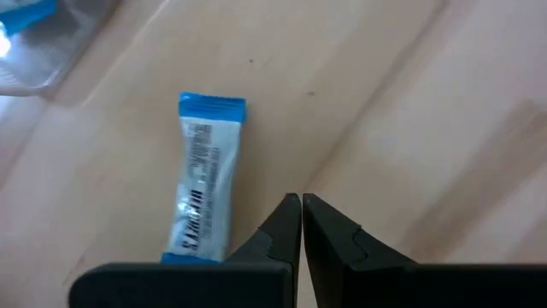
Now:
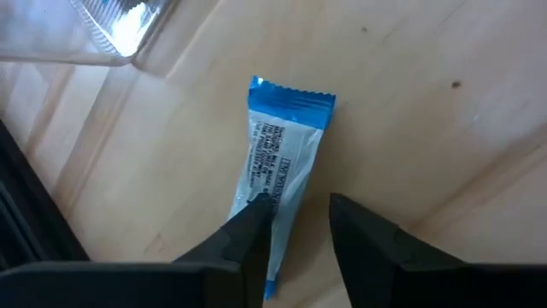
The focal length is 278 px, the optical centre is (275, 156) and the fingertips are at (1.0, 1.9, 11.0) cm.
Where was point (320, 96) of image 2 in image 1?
[234, 100]
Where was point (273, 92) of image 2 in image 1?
[200, 101]
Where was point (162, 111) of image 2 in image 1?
[79, 135]
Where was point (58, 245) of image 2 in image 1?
out of view
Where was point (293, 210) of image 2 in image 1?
[226, 195]
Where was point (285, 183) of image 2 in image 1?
[217, 168]
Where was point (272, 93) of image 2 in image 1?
[198, 102]
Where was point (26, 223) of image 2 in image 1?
out of view
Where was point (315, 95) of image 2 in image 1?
[230, 100]
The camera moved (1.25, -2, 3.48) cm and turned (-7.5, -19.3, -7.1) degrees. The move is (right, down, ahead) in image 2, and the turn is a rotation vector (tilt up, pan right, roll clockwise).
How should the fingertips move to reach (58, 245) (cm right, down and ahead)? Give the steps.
In image 1: out of view, so can't triangulate
Estimated depth ≈ 19.3 cm
Right of the camera ≈ -15.3 cm
Down from the camera ≈ 6.3 cm
Offset = (right, down, depth) - fingertips = (-15.3, 6.3, 19.3) - (1.0, 1.9, 11.0) = (-16.3, 4.4, 8.3) cm
Between the fingers? no
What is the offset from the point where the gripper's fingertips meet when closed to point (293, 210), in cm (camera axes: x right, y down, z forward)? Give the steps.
In image 1: (226, 195)
Lens distortion: small
Corrected for the turn = (226, 195) rotated by (7.5, 19.3, 7.1) degrees = (318, 158)
Parallax in y = 158 - 210 = -52 px
Pixels from centre = 158 - 156 = 2 px
Depth = (focal length × move down - pixels from centre × move ahead) / parallax = (278 × (-2) - 2 × 3.48) / (-52) = (-556 - 6.96) / (-52) = -562.96 / (-52) = 10.8 cm
Right of the camera = (x - centre x) × depth / focal length = (293 - 275) × 10.8 / 278 = 0.7 cm
Down from the camera = (y - centre y) × depth / focal length = (210 - 156) × 10.8 / 278 = 2.1 cm
Offset = (right, down, depth) - fingertips = (0.7, 2.1, 10.8) - (1.0, 1.9, 11.0) = (-0.3, 0.2, -0.2) cm
Between the fingers? yes
